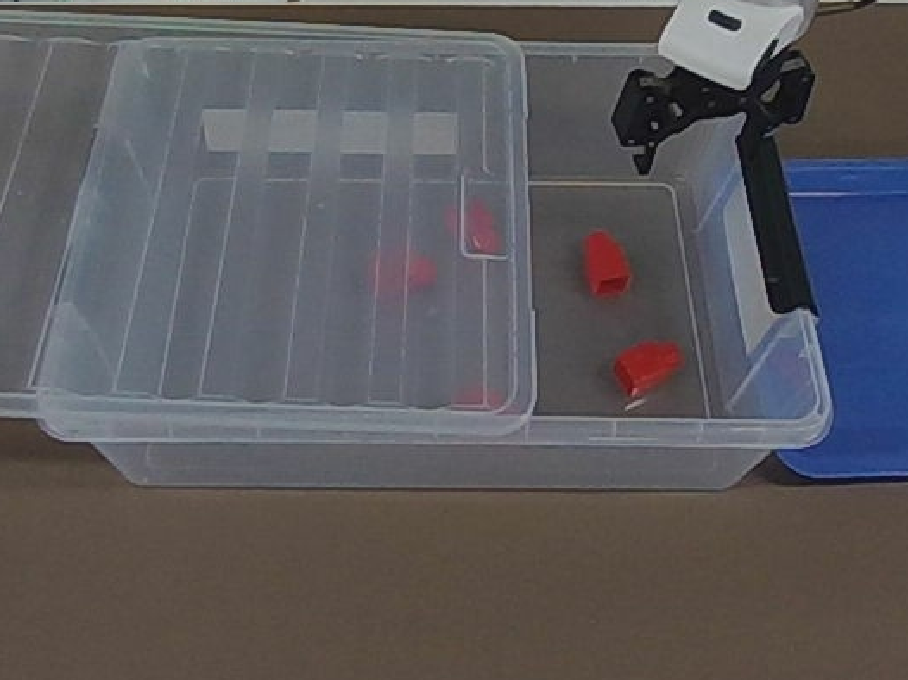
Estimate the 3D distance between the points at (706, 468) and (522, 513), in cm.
16.7
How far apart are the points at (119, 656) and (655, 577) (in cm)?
42.9
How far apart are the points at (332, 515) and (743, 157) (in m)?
0.459
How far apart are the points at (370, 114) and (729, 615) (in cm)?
50.6
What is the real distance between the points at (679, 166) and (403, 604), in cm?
52.7
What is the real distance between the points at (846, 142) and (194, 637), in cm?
80.8
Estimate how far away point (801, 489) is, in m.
0.907
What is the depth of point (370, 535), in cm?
88.2
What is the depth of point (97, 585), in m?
0.855
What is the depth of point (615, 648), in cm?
83.6
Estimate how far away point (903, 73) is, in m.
1.198
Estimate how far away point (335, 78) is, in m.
0.940
